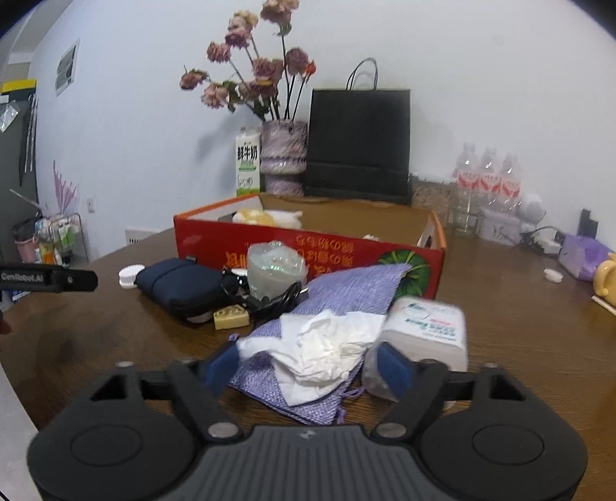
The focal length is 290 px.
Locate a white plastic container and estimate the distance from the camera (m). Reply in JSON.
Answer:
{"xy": [424, 335], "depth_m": 0.177}

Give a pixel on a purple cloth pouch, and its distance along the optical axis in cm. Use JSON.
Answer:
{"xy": [347, 293], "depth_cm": 20.7}

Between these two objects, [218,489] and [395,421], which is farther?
[395,421]

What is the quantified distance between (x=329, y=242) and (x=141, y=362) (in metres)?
0.210

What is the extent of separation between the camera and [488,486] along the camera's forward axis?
1.35 inches

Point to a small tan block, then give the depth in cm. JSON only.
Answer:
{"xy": [231, 318], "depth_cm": 25.2}

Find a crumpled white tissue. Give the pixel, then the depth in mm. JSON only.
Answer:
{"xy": [323, 347], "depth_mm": 164}

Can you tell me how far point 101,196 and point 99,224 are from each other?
17.8 centimetres

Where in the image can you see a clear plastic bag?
(275, 266)

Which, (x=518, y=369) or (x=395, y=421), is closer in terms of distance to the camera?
(x=395, y=421)

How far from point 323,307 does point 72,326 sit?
278 mm

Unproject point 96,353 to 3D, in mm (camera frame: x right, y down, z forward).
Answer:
(-196, 69, 205)

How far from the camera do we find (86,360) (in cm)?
19.3

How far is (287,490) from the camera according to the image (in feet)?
0.132

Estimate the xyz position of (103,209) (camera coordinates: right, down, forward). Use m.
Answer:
(-1.146, -0.384, 1.271)

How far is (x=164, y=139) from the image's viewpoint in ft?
3.166

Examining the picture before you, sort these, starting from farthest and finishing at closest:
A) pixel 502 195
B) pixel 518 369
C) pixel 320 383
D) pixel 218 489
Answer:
pixel 502 195 → pixel 518 369 → pixel 320 383 → pixel 218 489

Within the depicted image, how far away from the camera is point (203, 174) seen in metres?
0.963

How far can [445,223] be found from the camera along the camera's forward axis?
64.0cm

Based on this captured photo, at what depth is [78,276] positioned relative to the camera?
188mm

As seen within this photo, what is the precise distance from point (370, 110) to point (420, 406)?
0.697 meters

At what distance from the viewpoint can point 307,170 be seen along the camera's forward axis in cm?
70.9

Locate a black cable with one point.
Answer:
(277,300)
